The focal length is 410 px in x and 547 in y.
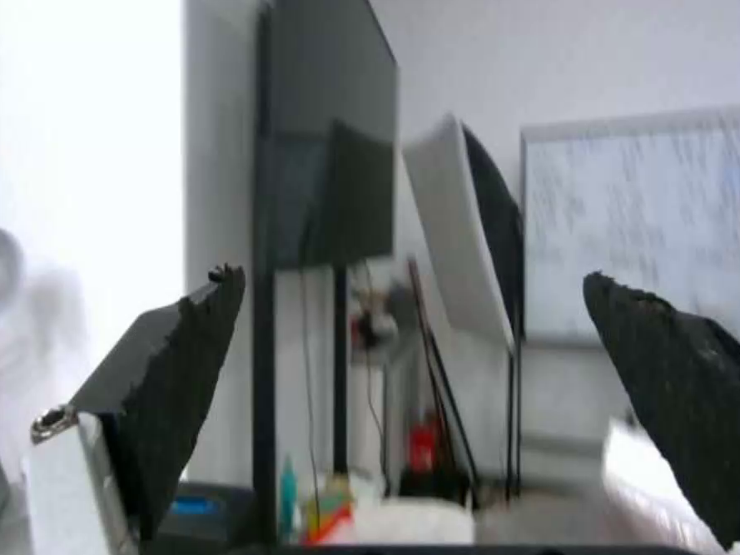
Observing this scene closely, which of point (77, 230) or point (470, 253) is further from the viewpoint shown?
point (470, 253)

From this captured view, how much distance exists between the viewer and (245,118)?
96.6 cm

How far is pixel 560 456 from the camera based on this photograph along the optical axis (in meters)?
2.668

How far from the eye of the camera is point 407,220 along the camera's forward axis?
2603 millimetres

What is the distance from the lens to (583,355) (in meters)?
2.611

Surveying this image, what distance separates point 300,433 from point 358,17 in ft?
3.039

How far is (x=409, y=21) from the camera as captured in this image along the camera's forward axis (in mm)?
2567

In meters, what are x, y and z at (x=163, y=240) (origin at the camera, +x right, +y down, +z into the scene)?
(-0.402, -0.054, 0.794)

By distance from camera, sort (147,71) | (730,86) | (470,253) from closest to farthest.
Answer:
(147,71), (470,253), (730,86)

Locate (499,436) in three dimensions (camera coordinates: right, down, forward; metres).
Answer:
(0.914, 0.836, 2.796)

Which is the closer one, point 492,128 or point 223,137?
point 223,137

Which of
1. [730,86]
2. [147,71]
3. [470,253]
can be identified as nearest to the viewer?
[147,71]

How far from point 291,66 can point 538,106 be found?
2173 millimetres

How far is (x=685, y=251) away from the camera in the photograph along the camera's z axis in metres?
2.262

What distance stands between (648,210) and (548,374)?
3.235ft

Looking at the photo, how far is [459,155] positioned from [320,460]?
92.4 centimetres

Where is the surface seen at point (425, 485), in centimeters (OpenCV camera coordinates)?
(28.0, 77.6, 199.1)

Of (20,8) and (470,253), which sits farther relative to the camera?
(470,253)

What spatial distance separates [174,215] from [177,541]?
435 mm

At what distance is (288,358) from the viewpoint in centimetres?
116.7

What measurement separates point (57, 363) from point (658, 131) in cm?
276.5

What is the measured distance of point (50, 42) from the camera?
830 millimetres

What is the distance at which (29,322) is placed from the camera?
892 millimetres
